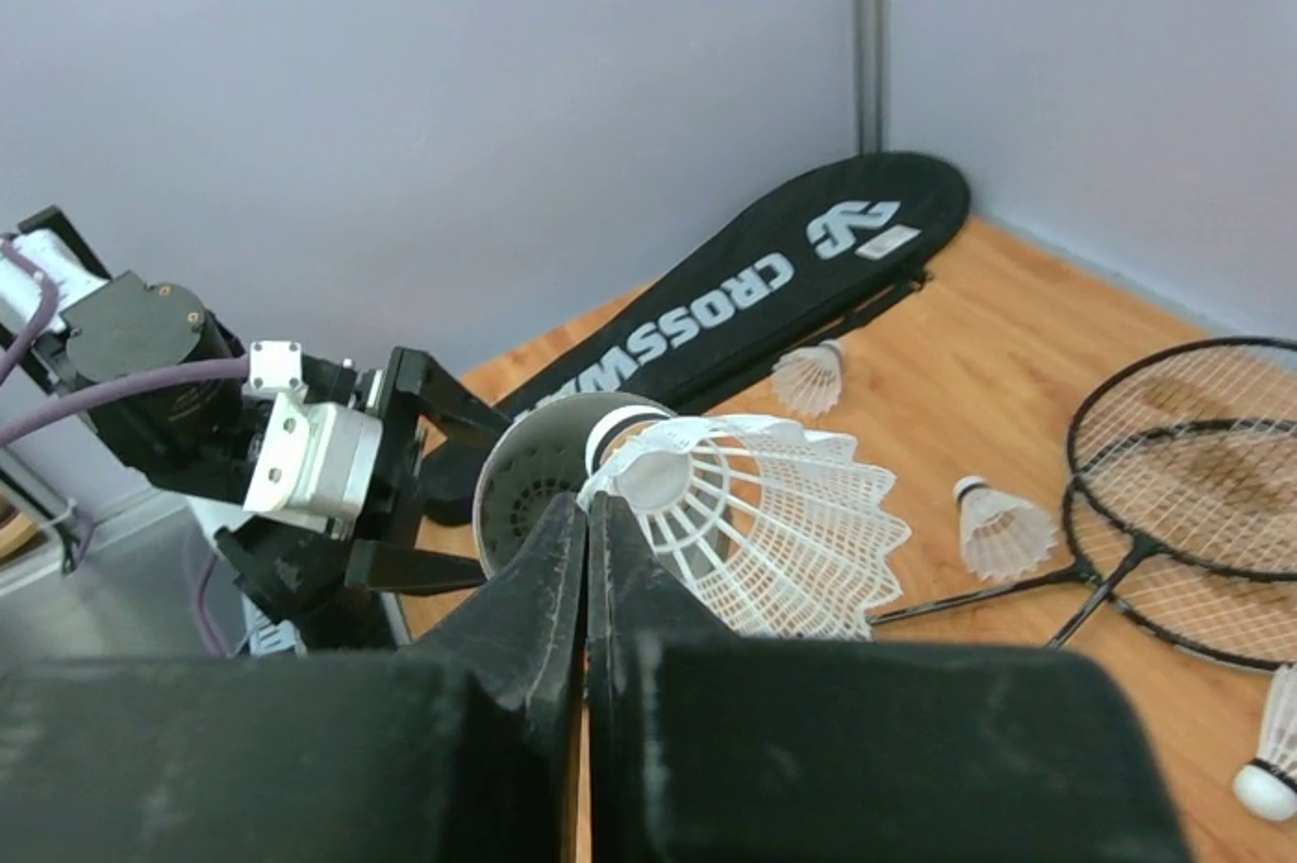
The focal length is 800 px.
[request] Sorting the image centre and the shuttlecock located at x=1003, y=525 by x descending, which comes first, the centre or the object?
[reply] The object.
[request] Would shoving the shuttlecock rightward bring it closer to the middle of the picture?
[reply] No.
